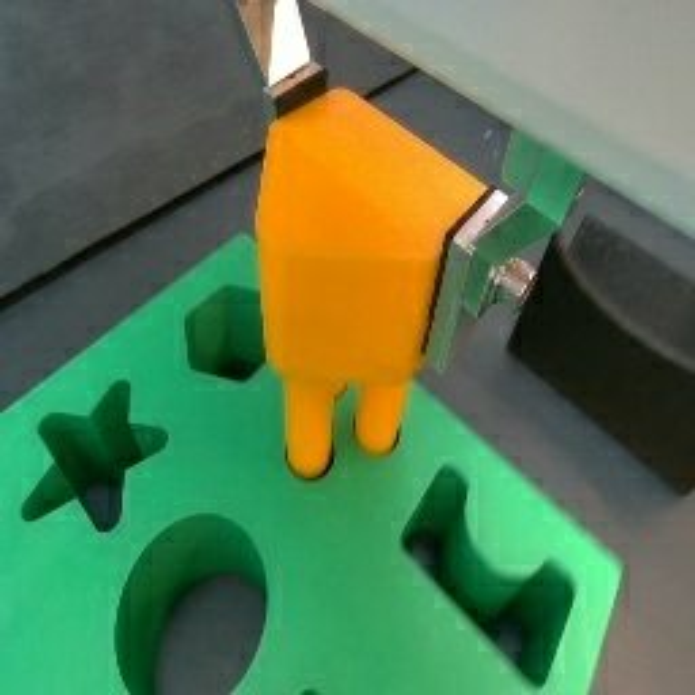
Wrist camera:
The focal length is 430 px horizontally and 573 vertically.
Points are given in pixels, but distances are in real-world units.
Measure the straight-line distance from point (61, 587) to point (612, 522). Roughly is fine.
264 millimetres

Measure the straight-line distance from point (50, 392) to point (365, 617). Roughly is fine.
158 millimetres

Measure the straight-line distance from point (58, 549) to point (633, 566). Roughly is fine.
269 millimetres

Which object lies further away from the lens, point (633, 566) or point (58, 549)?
Point (633, 566)

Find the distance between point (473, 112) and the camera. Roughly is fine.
466 millimetres

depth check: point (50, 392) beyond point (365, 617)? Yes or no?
Yes

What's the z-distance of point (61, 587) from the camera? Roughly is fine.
151 millimetres

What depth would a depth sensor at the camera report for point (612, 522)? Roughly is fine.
233 millimetres

